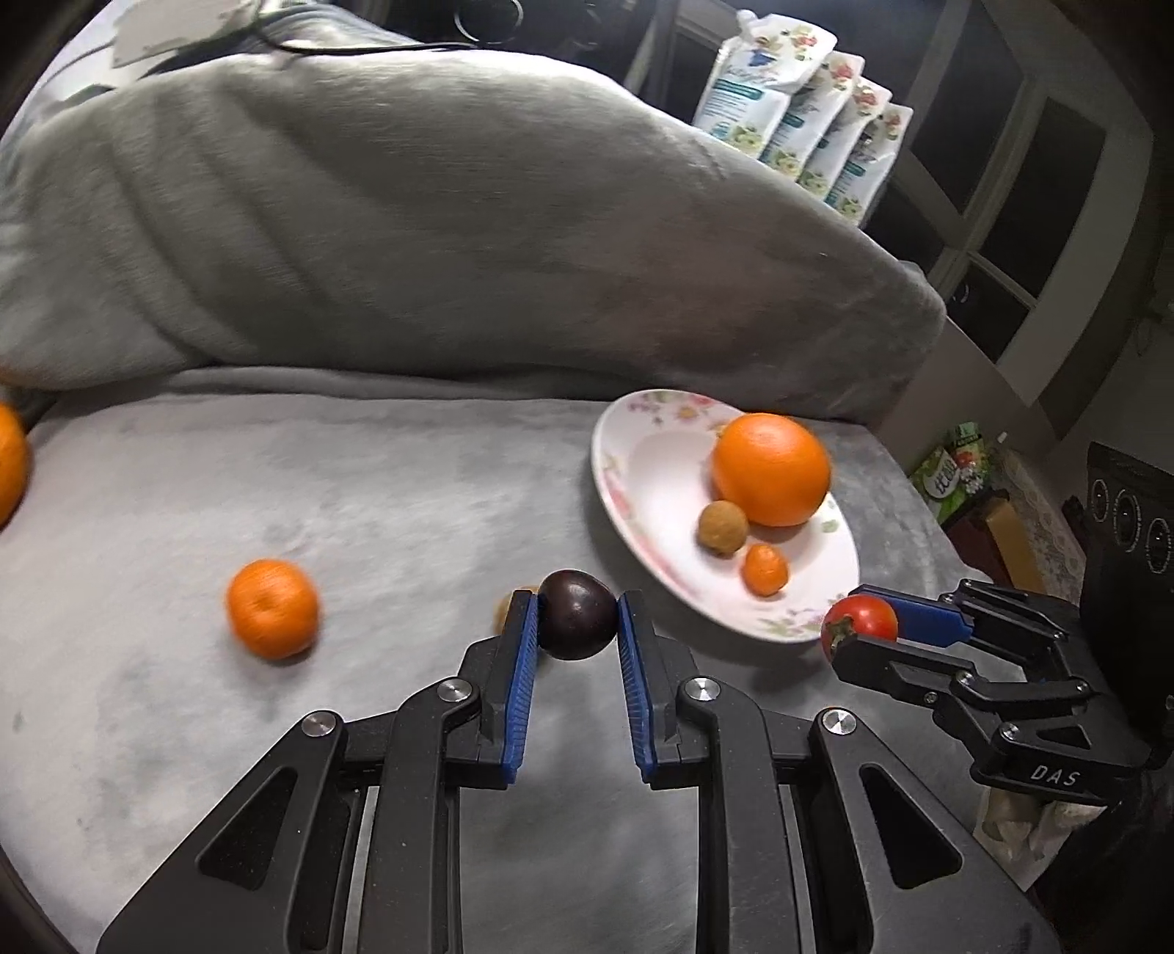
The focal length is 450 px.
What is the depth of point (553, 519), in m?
0.225
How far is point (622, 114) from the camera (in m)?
0.168
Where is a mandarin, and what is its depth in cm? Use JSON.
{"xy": [272, 607], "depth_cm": 12.4}
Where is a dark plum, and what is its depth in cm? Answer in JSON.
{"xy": [578, 615], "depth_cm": 11.4}
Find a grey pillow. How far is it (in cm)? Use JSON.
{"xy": [441, 221], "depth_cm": 18.0}
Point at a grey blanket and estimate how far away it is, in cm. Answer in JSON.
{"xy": [367, 500], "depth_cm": 19.5}
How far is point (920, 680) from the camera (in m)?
0.103
